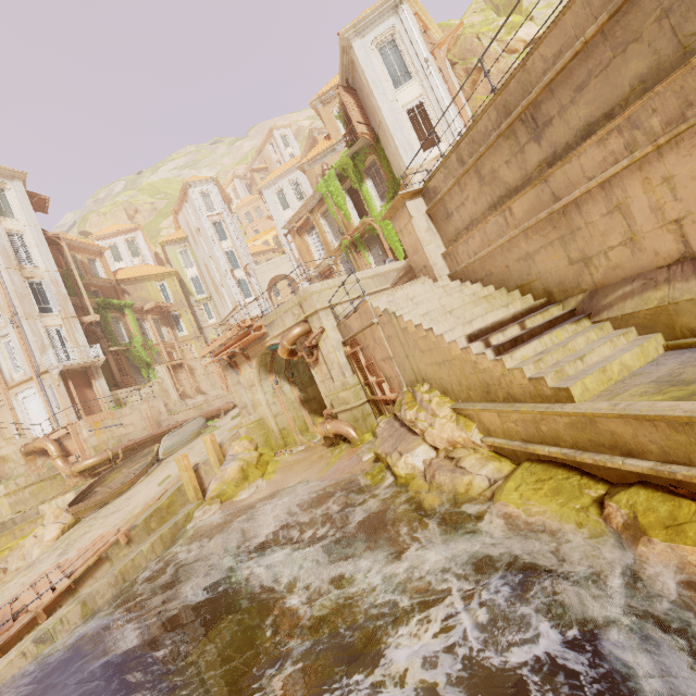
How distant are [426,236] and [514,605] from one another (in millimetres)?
9112

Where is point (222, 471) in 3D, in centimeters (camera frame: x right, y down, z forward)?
(-546, 536, 1512)

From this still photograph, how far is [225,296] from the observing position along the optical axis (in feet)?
142

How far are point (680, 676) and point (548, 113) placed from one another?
27.8 feet

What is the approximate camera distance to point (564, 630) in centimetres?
411

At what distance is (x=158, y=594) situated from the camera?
406 inches

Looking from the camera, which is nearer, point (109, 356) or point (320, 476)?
point (320, 476)

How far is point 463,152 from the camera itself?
346 inches

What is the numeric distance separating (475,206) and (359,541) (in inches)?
338

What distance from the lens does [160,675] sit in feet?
21.8

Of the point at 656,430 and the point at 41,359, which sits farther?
the point at 41,359

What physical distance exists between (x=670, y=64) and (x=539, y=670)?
8.03 meters

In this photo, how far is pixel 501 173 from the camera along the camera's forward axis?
8.04 m

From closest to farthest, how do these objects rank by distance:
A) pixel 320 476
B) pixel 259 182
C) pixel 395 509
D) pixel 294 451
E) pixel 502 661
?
pixel 502 661
pixel 395 509
pixel 320 476
pixel 294 451
pixel 259 182

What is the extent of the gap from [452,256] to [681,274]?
551 cm

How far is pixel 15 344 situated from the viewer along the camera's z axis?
24094 millimetres

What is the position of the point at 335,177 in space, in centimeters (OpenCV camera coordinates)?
(-87, -1189, 2431)

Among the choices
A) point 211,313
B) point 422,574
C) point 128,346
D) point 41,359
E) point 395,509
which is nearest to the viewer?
point 422,574

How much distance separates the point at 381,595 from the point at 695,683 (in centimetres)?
366

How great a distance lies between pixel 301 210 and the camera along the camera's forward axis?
2770 centimetres

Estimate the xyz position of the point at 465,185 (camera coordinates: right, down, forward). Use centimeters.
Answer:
(309, -426, 912)

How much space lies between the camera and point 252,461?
15625mm

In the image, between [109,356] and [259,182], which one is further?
[259,182]
